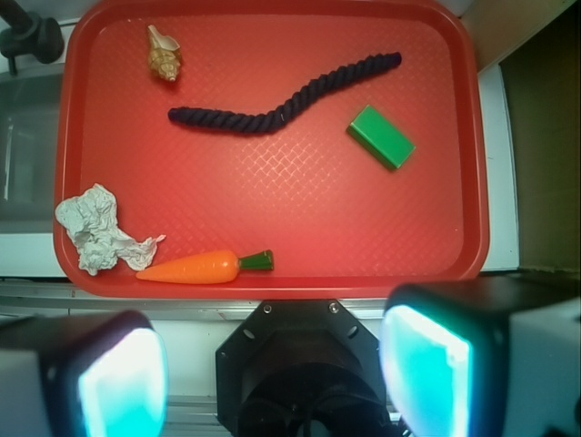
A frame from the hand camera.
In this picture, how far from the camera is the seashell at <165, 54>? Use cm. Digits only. 25.9
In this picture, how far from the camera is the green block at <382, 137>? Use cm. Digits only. 27.6
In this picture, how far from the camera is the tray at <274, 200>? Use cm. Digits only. 28.4
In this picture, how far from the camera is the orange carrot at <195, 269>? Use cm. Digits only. 26.4
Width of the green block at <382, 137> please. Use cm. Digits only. 3.2
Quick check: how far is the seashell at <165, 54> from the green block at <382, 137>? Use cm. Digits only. 21.0
